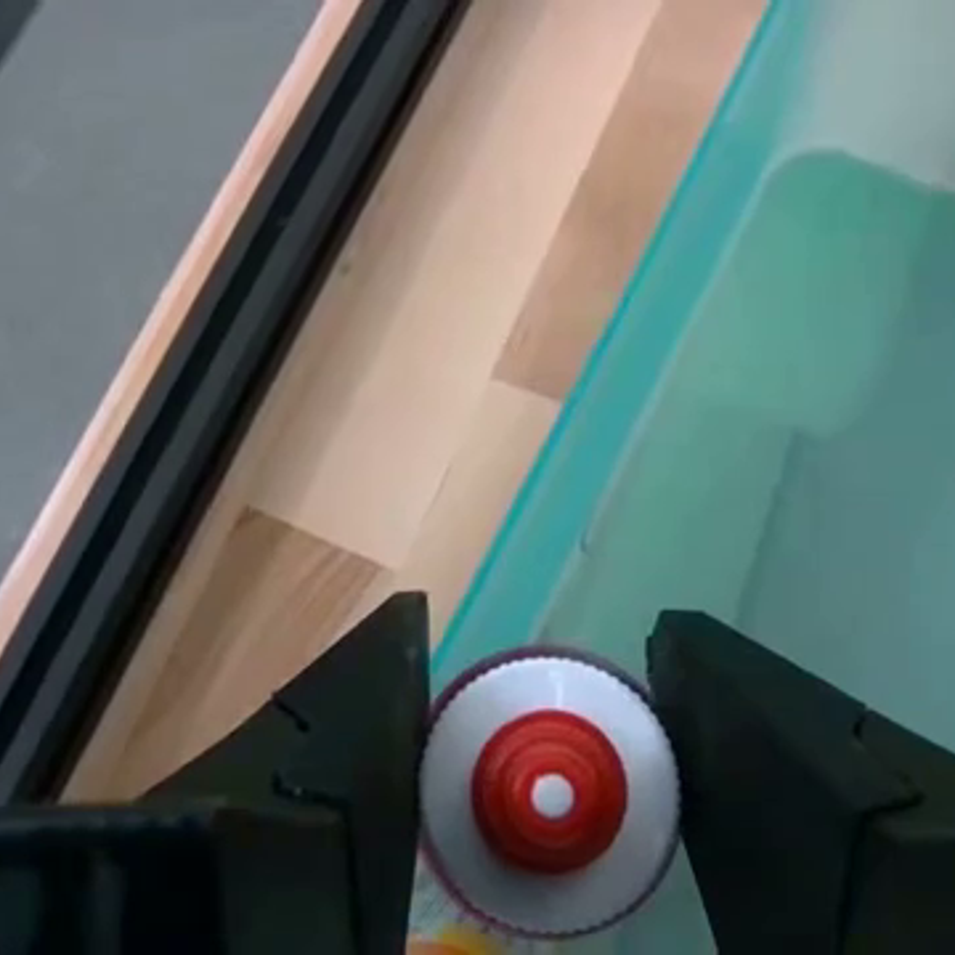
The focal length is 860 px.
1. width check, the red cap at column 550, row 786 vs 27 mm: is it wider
no
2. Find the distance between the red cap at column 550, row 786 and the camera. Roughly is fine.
approximately 8 cm
